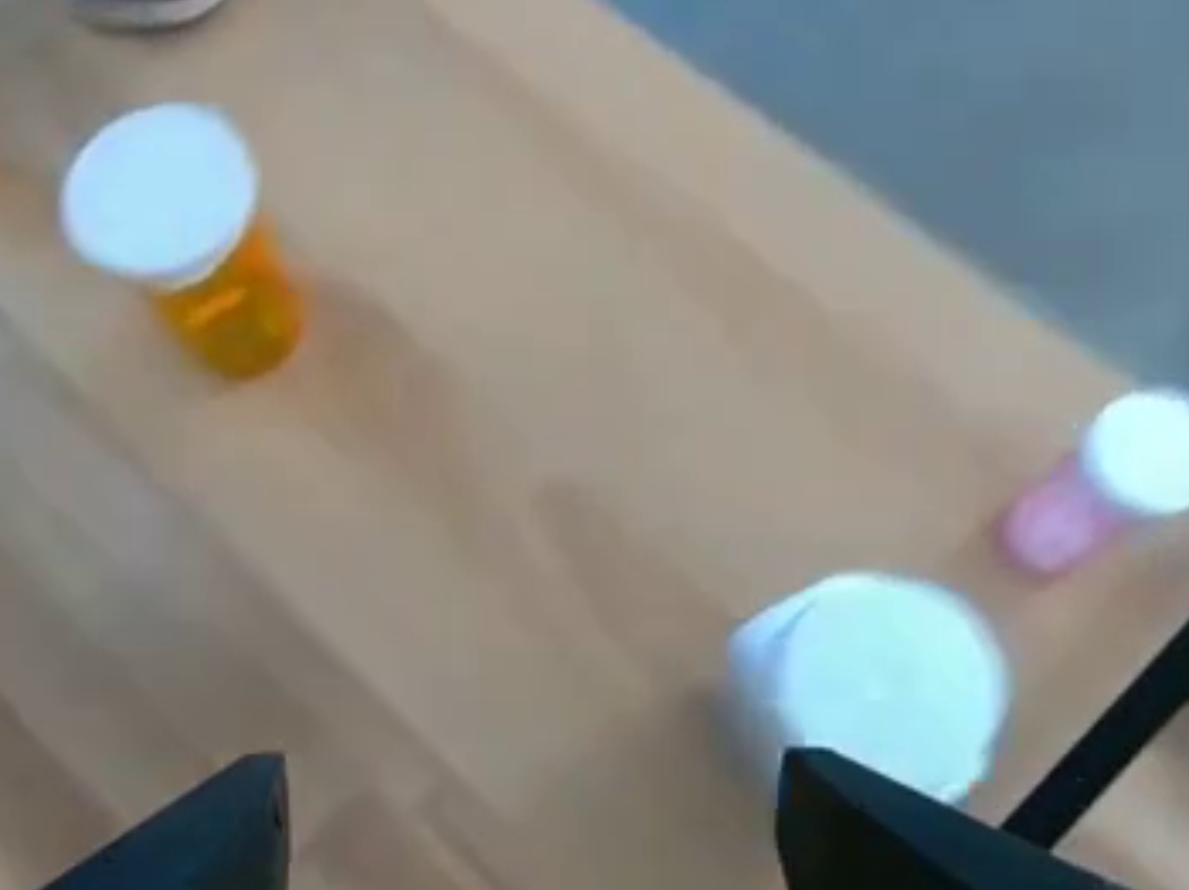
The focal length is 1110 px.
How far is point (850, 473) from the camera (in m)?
0.291
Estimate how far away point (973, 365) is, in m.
0.294
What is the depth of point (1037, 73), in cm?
138.9
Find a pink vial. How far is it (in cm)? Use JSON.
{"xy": [1146, 470], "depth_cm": 22.0}
